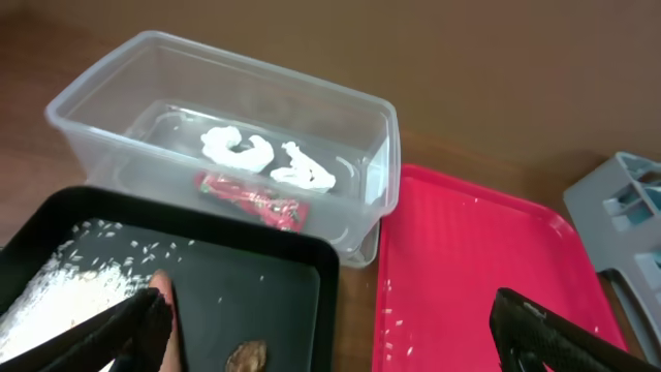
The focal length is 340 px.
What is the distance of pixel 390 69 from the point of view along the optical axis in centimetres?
51.0

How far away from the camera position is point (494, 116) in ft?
1.763

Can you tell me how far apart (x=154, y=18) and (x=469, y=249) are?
57.2 cm

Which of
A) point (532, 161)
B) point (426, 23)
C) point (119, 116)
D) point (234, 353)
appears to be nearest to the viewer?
point (234, 353)

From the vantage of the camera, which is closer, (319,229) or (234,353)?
(234,353)

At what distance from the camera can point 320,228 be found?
346 mm

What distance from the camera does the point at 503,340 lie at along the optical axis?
0.089 metres

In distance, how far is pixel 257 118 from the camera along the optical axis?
472mm

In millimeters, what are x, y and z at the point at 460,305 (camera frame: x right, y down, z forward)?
(145, 133, 375)

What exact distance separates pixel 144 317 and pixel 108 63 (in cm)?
35.6

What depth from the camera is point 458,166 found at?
21.63 inches

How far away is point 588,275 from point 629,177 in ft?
0.506

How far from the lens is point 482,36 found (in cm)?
45.5

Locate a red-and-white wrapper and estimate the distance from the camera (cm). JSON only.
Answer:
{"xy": [253, 202], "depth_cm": 38.2}

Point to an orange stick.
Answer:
[160,282]

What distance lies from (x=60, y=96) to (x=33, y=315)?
184 millimetres

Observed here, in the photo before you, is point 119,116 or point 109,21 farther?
point 109,21

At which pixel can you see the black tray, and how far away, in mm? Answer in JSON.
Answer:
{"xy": [270, 270], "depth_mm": 347}

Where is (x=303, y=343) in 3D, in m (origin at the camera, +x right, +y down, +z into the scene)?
(-0.025, 0.144, 0.308)

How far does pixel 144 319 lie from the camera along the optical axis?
8.3 cm
